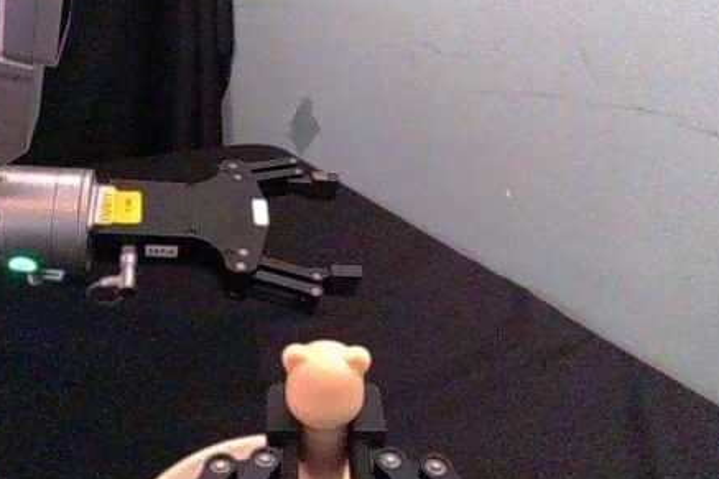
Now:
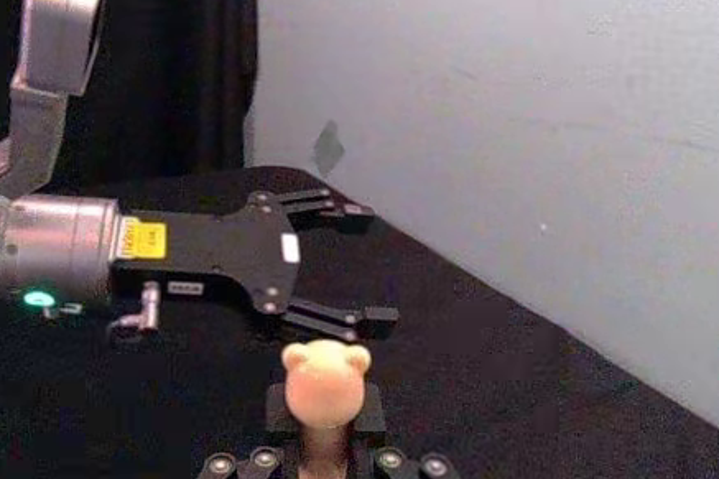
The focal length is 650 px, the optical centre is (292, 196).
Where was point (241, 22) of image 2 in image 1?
[217, 3]
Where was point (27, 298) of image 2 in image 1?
[11, 264]
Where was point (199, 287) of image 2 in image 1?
[174, 249]
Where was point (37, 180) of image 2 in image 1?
[15, 149]
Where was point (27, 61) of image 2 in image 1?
[3, 35]
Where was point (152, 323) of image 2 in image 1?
[130, 283]
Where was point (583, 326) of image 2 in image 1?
[547, 288]
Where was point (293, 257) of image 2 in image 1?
[263, 220]
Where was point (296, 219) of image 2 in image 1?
[266, 186]
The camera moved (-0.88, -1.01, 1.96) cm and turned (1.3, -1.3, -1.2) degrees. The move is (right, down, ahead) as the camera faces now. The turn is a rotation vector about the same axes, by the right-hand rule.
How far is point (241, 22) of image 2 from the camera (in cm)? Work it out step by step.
Match in image 1: (217, 3)
Lens distortion: small
With the camera's turn undone = (217, 3) rotated by (-1.3, 1.3, 1.2) degrees = (236, 18)
Disparity in x = 236 - 241 = -5 px, too small to triangulate
Depth by eye ≈ 93.1 cm
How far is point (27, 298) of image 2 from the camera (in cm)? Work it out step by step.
Match in image 1: (11, 264)
Lens distortion: small
With the camera's turn undone = (11, 264) rotated by (-1.3, 1.3, 1.2) degrees = (26, 273)
Disparity in y = 273 - 298 = -25 px
Pixels from centre = 273 - 196 = 77 px
Depth = (focal length · move down - pixels from centre · move ahead) / disparity = (650 · (-1.01) - 77 · 1.96) / (-25) = (-656.5 - 150.92) / (-25) = -807.42 / (-25) = 32.3 cm
